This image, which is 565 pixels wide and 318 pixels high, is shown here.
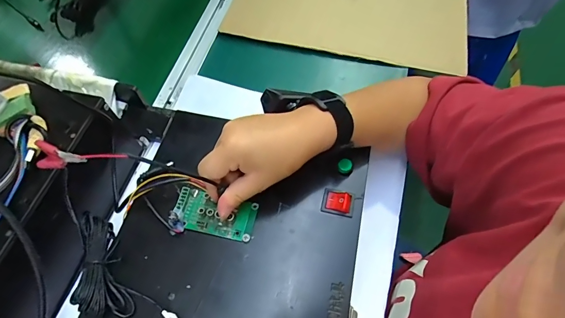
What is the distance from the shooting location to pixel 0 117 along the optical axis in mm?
329

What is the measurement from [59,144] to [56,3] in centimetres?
43.6

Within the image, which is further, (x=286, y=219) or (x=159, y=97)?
(x=159, y=97)

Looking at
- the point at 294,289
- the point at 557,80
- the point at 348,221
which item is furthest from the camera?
the point at 557,80

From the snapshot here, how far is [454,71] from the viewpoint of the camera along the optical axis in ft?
3.612

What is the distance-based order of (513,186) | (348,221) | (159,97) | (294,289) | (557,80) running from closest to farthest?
(513,186) → (294,289) → (348,221) → (159,97) → (557,80)

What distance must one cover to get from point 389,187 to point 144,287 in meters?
0.279

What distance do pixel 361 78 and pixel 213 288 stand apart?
1.238 ft

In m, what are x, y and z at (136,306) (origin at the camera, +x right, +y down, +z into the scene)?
(-0.128, 0.129, 0.303)

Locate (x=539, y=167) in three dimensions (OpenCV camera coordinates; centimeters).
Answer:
(16.9, 0.5, 22.8)

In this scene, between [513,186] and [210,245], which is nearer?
[513,186]

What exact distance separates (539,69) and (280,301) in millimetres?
1148

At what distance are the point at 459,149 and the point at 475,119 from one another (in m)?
0.028

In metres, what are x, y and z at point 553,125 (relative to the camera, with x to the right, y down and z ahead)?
(0.180, -0.022, 0.231)

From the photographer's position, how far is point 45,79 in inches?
17.95

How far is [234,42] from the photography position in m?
0.544

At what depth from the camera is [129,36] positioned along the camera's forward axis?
1.070 meters

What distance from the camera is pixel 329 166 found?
366 mm

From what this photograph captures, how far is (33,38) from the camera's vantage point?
72.2 centimetres

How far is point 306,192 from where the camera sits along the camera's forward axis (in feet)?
1.171

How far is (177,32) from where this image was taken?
1054 mm

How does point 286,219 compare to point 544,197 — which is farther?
point 286,219

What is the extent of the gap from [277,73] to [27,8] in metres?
0.527
